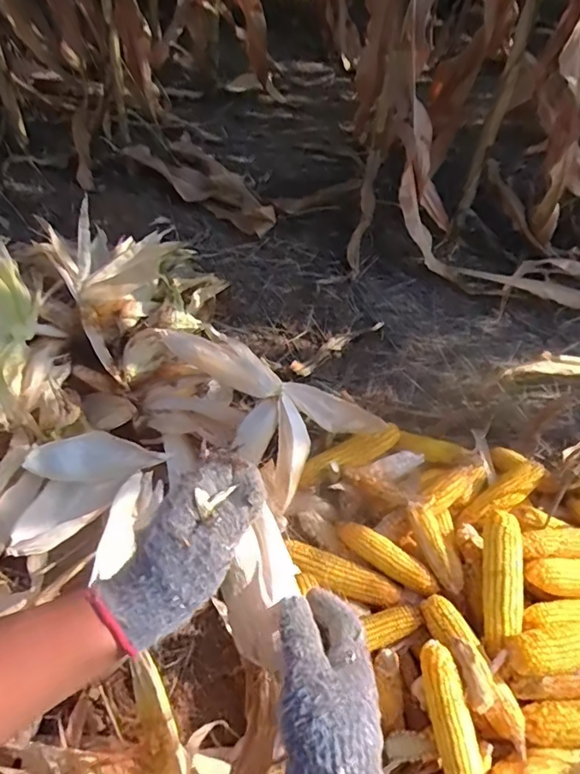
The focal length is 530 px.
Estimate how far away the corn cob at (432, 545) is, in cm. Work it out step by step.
Opposite edges: (418, 506), (451, 594)
Actual size ≈ 14.8 cm
Size in pixels = sqrt((451 - 418)^2 + (594 - 506)^2) = 94 px
Depth = focal length * actual size / size in pixels = 530 * 14.8 / 94 = 83.4 cm
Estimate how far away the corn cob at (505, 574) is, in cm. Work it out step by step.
Opposite edges: (496, 510), (496, 654)
Actual size ≈ 21.2 cm
Size in pixels = 654 - 510 = 144 px
Depth = focal length * actual size / size in pixels = 530 * 21.2 / 144 = 78.0 cm
